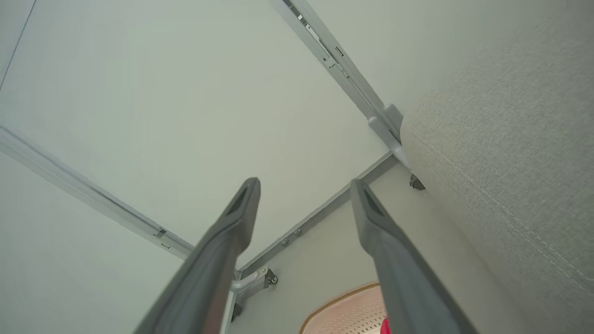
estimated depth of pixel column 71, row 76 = 73cm.
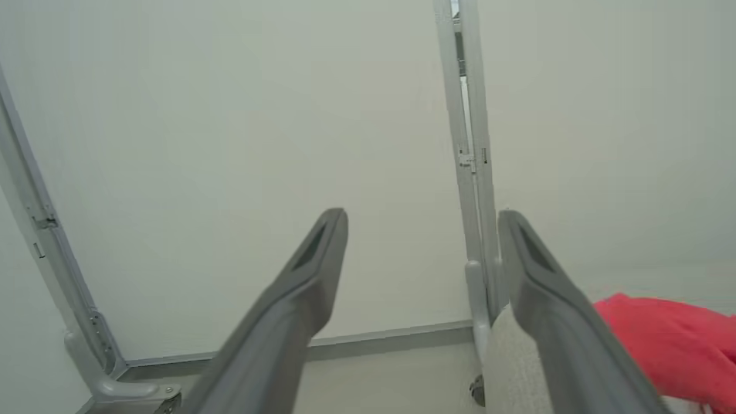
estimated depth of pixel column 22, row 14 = 83cm.
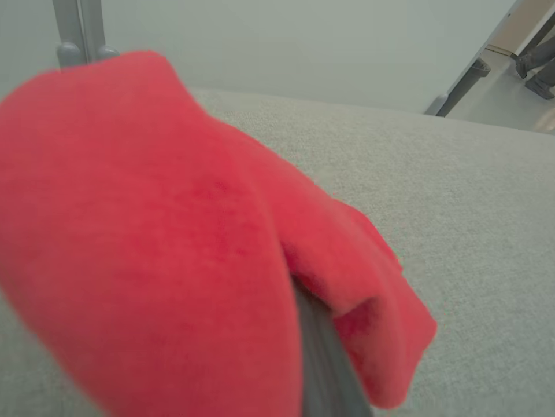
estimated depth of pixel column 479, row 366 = 18cm.
